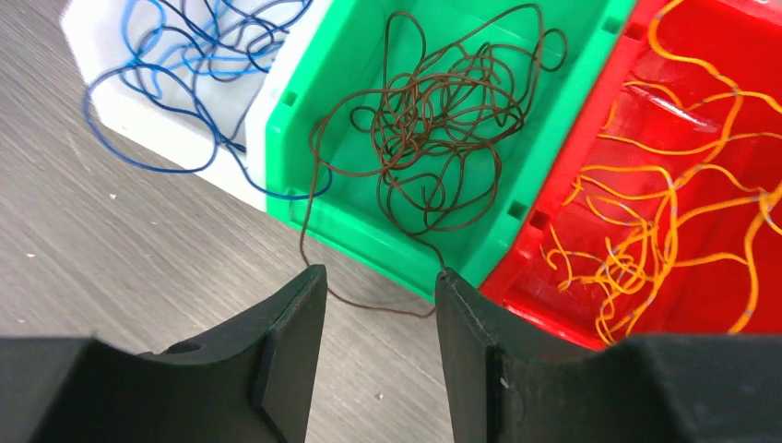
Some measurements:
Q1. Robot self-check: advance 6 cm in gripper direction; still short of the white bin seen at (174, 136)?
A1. Yes

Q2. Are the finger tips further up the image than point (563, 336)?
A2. Yes

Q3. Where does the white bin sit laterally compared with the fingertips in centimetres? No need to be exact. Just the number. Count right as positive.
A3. -12

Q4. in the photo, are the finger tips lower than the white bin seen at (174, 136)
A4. Yes

